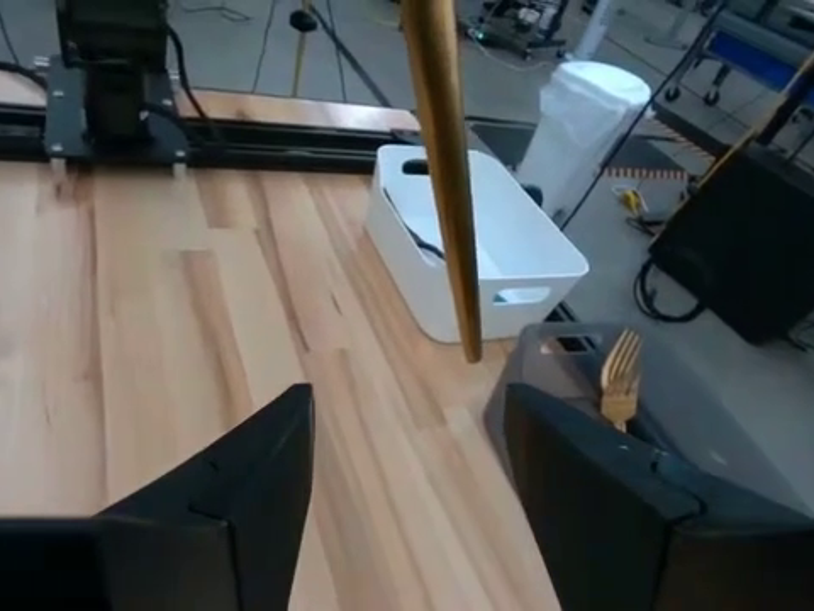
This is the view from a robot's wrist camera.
Compared with the fingertips, the gold fork at pixel (619, 375) sits off to the side by 177 mm to the right.
Seen from the hand camera, aiming at the gold utensil at pixel (428, 41) calls for a shift up.
Measured along the approach axis, the fingertips are short of the gold fork at pixel (619, 375) by 273 mm.
